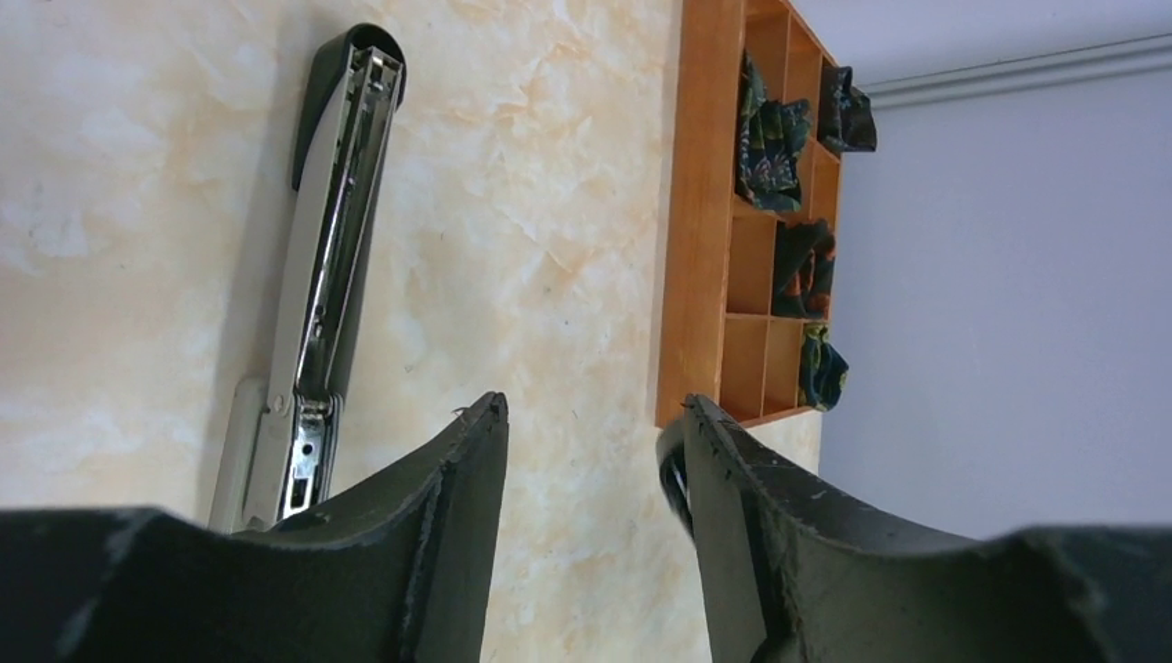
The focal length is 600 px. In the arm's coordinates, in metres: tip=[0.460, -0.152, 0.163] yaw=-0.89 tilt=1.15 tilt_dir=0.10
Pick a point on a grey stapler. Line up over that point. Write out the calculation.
Grey stapler: at (286, 406)
Going straight down, the gripper lands at: (351, 381)
Gap right in the image ≈ -0.024 m
Gap up in the image ≈ -0.008 m
Image right, in the arm's axes = (cos(yaw), sin(yaw)) = (cos(-0.89), sin(-0.89)) = (0.629, -0.777)
Image up, in the arm's axes = (-sin(yaw), cos(yaw)) = (0.777, 0.629)
Move = gap right * image right + gap up * image up = -0.024 * (0.629, -0.777) + (-0.008) * (0.777, 0.629) = (-0.021, 0.014) m
Goal = tip + move = (0.460, -0.152) + (-0.021, 0.014) = (0.439, -0.138) m
Distance to move = sqrt((-0.021)^2 + 0.014^2) = 0.025 m
Lined up to begin with (within 0.02 m)? 0.025 >= 0.02, so no
